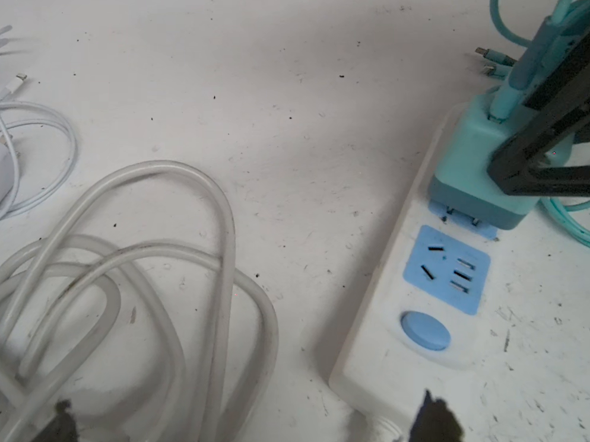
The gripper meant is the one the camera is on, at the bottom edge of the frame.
**From the fingertips, how far forward (along the gripper axis) is the white power strip seen at <382, 346>? Reply in plain English.**
Along where the gripper points, the separation between its tips and the white power strip seen at <382, 346> is 0.064 m.

**From the fingertips, how far forward (along the gripper axis) is the teal plug seen at <468, 162>? Reply in plain English.**
Along where the gripper points, the separation between its tips and the teal plug seen at <468, 162> is 0.101 m.

**Lateral offset direction of the teal plug seen at <468, 162> relative to the TCP: left or right? Reply in plain English.**
To line up with the teal plug seen at <468, 162>, the gripper must shift right.

**what sideways move puts the gripper in line with the white power strip seen at <382, 346>? Reply in plain English.**
The arm's lateral step to align the jaws with the white power strip seen at <382, 346> is 0.062 m to the right.

